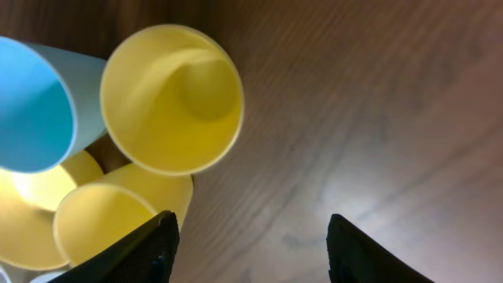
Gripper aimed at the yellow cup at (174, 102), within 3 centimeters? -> no
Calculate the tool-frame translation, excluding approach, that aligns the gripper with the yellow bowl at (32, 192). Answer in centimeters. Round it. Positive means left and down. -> (21, 8)
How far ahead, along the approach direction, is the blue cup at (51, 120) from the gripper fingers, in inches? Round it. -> 4
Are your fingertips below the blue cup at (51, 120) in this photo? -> yes
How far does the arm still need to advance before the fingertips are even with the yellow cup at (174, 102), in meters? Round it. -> 0.12
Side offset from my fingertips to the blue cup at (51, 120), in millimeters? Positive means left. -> 137
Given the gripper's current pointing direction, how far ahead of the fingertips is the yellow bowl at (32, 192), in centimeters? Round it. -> 13
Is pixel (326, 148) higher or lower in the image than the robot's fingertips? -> higher
